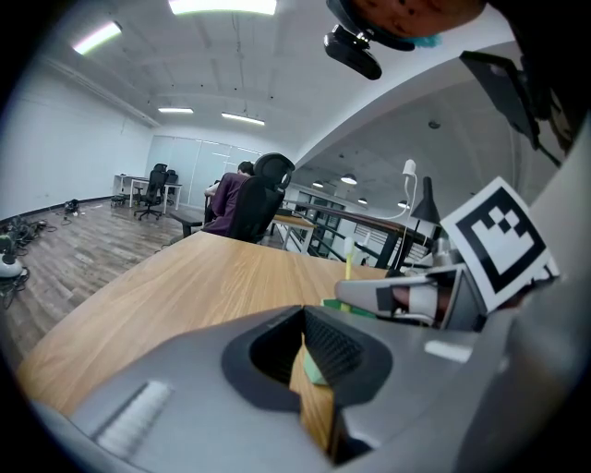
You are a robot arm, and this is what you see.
Operator: If I'm looking through this camera, how far away is the surface at (216,317) in m? Roughly is fine. Reply in plain English.
Robot: It's roughly 0.2 m from the lens.
Operator: Depth estimate for the surface at (330,296), please. Measure in m. Roughly is fine. Reply in plain English.
Robot: The depth is 0.3 m.
Operator: Report the depth value at the surface at (177,158). Measure in m. Roughly is fine. Reply in plain English.
Robot: Looks like 3.4 m.
Operator: closer to camera: the surface at (392,133) or the surface at (402,177)? Reply in plain English.
Robot: The surface at (392,133) is closest.
Operator: How do the surface at (214,176) and the surface at (284,166) compare, which is closer to the camera? Reply in plain English.
Robot: I'd say the surface at (284,166).
Operator: how far away is the surface at (284,166) from the surface at (330,296)
Measure in m. Roughly is fine. Reply in plain English.
Robot: 0.7 m
Operator: Taking depth into account, what's the distance between the surface at (392,133) and the surface at (402,177) in m? Roughly is fine. Reply in plain English.
Robot: Somewhere around 2.6 m.
